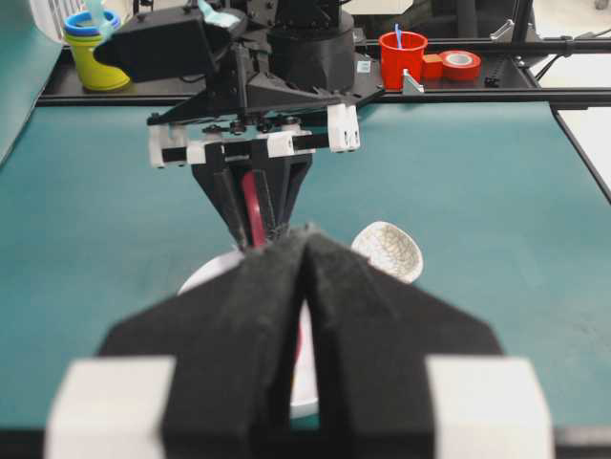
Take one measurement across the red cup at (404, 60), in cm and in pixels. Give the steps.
Actual span ≈ 5.8 cm
Edge pixels: (381, 60), (422, 60)
Span in pixels = 422 - 381 = 41 px
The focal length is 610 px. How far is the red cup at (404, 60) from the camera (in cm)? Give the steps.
Depth = focal length · actual span / span in pixels = 610 · 5.8 / 41 = 86.3 cm
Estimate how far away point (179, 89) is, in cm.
89.2
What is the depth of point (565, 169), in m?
0.699
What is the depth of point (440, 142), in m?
0.757
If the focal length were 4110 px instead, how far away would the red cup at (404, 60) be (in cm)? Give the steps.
Depth = focal length · actual span / span in pixels = 4110 · 5.8 / 41 = 581.4 cm
